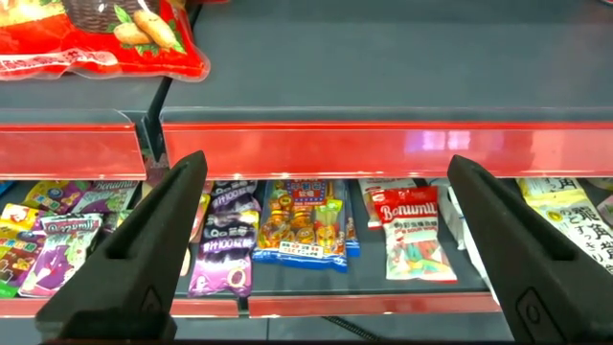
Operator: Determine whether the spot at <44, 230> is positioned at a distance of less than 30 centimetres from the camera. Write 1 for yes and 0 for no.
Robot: 0
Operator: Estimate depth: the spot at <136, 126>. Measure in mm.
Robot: 201 millimetres.
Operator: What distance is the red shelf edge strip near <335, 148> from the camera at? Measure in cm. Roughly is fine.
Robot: 21 centimetres.
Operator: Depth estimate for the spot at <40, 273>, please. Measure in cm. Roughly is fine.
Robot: 52 centimetres.
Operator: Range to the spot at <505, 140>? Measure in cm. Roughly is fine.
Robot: 21 centimetres.
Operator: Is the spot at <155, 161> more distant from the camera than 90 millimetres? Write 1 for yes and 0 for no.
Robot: 1
